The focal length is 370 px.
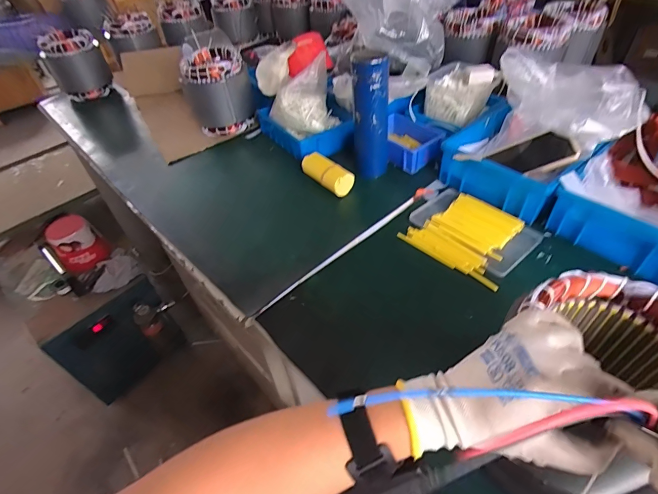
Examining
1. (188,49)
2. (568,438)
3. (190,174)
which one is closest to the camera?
(568,438)

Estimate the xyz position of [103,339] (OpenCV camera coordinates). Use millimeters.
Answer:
(-678, 277, 1119)

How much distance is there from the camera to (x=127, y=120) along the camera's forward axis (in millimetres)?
1244

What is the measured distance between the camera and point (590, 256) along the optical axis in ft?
1.91

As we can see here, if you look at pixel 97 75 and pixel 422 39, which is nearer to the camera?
pixel 422 39

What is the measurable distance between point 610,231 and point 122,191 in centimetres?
90.4

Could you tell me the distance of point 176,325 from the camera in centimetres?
134.3

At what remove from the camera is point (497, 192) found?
25.06 inches

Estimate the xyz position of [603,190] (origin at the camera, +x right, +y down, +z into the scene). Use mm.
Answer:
(407, -85, 553)

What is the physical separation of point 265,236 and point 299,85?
0.37 m

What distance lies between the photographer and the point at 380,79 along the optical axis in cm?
62.1

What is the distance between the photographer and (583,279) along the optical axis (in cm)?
32.7

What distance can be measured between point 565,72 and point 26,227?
225.9 cm

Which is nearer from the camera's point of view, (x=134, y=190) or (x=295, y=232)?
(x=295, y=232)

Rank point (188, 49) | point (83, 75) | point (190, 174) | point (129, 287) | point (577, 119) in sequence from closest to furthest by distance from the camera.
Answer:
point (577, 119)
point (190, 174)
point (188, 49)
point (129, 287)
point (83, 75)

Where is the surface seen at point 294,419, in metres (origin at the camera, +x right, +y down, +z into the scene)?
(-0.028, 0.138, 0.299)

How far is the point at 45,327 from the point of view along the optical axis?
108.9 centimetres

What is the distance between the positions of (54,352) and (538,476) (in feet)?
3.87

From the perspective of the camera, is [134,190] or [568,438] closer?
[568,438]

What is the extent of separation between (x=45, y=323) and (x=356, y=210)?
3.367 feet

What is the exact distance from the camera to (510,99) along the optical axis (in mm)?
708

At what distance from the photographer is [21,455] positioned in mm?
1277

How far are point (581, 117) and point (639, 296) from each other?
39.7cm
